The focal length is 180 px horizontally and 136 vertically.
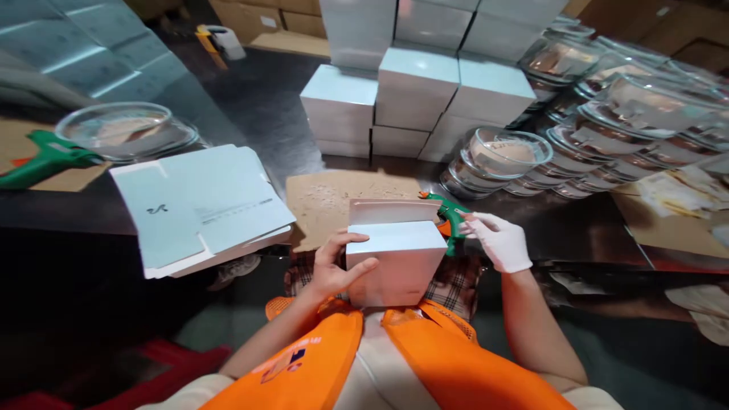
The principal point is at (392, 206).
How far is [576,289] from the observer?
1.125 metres

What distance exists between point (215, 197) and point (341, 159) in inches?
12.19

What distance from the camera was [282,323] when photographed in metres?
0.265

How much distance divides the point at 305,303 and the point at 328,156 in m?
0.469

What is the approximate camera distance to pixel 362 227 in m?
0.269

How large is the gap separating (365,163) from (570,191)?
0.624 m

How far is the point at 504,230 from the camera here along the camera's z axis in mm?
279

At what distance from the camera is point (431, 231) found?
0.891ft

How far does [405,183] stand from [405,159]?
0.467 feet

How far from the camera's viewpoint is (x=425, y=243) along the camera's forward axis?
25.2cm

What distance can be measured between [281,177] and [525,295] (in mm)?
631

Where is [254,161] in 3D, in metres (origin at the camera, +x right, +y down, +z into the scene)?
(-0.308, -0.135, 0.405)

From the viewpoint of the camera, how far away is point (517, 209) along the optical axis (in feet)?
2.190

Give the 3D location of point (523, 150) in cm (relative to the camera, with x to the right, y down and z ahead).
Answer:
(26.4, -14.9, 36.0)

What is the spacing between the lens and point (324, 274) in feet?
0.804

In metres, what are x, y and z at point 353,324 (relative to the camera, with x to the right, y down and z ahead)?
(-0.057, 0.234, 0.270)

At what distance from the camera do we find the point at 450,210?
1.396 feet

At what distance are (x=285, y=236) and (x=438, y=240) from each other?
319 mm
